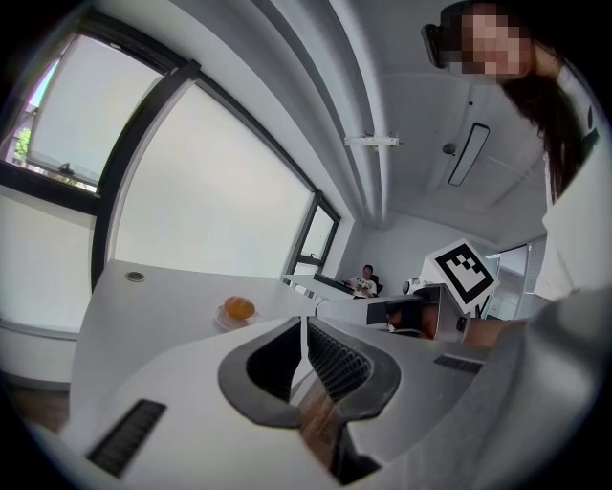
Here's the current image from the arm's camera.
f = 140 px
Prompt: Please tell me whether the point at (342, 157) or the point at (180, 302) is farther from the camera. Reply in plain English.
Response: The point at (342, 157) is further.

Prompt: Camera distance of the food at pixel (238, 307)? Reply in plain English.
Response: Approximately 14.0 inches.

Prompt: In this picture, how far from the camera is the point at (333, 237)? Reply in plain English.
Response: Roughly 94.9 inches from the viewpoint.

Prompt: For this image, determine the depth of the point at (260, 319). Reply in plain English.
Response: That's 16.2 inches.

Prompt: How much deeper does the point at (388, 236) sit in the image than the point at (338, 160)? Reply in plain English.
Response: 59.2 inches, approximately.

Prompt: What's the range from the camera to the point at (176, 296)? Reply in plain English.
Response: Close to 13.0 inches.

